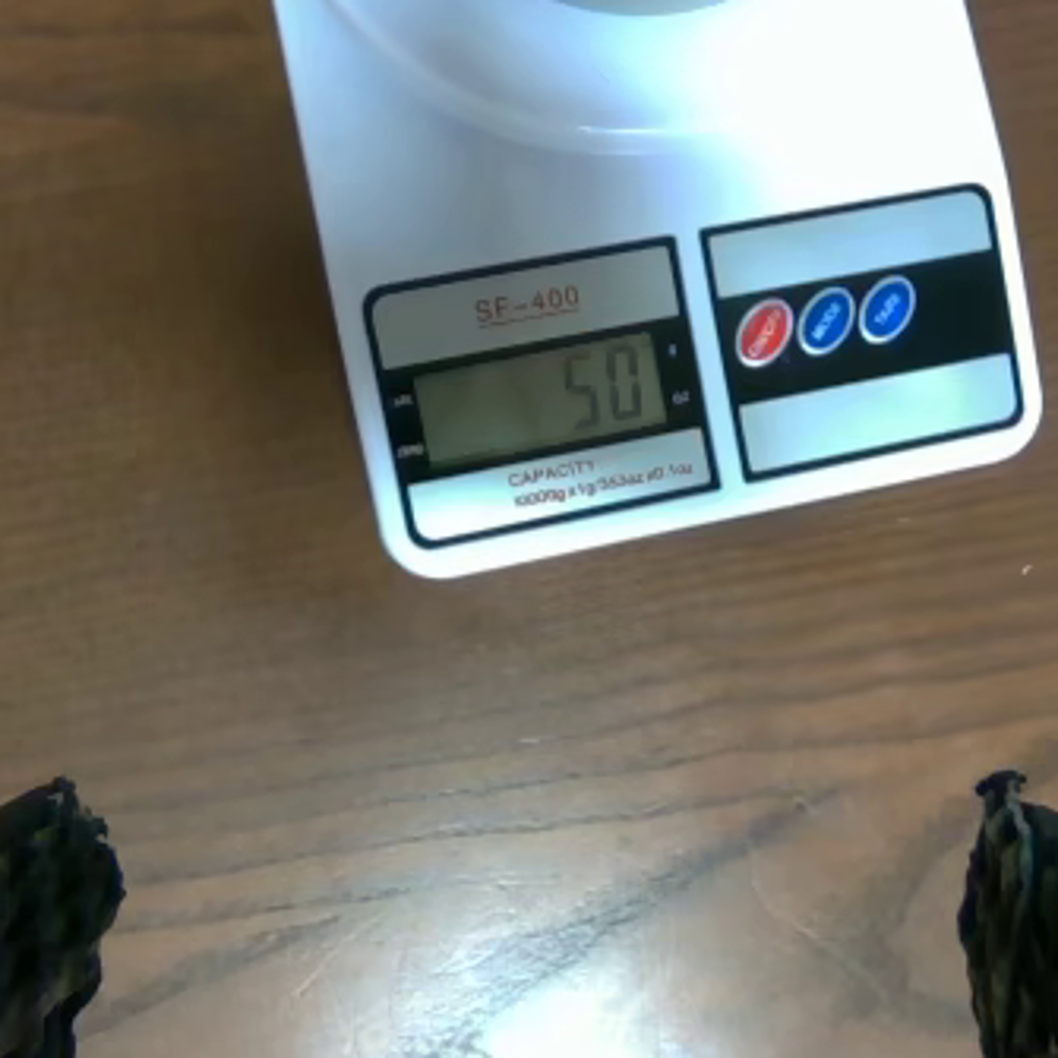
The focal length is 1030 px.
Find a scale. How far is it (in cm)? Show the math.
Pixel: (661, 200)
Edges: (327, 260), (994, 130)
Size in pixels = √((994 - 327)² + (260 - 130)²) = 680 px
True size ≈ 15.0 cm
Distance from the camera = focal length · true size / size in pixels = 1030 · 15.0 / 680 = 22.7 cm
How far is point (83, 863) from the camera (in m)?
0.096
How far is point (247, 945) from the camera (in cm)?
21.8
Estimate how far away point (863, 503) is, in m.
0.241
